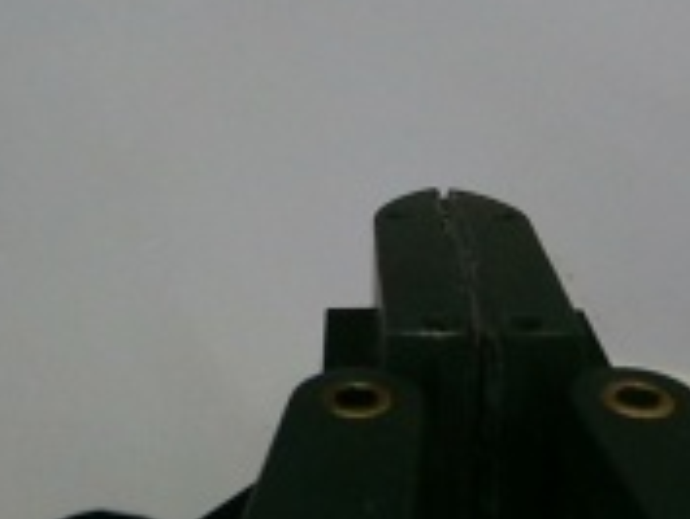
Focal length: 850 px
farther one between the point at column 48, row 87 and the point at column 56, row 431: The point at column 48, row 87
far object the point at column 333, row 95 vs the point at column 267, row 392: The point at column 333, row 95
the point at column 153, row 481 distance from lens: 215 mm
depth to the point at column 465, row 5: 300 mm
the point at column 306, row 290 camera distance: 241 mm
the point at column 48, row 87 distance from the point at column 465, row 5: 150 mm
